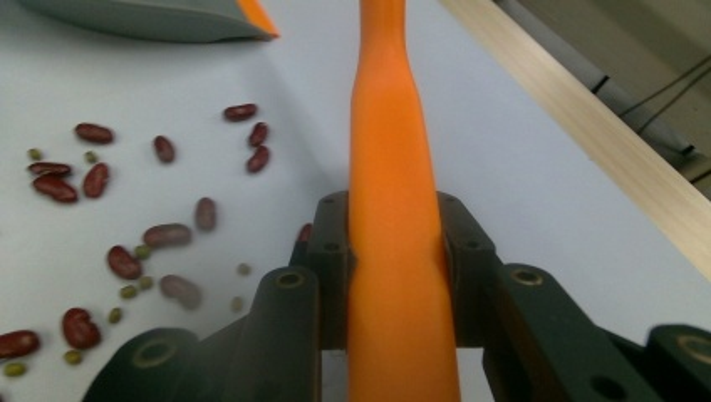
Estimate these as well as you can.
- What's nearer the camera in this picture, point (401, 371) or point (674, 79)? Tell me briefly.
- Going with point (401, 371).
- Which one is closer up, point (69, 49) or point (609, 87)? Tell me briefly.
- Looks like point (69, 49).
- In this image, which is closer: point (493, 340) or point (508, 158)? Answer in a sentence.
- That would be point (493, 340).
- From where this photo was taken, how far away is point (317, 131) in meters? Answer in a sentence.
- Point (317, 131) sits about 0.19 m away.
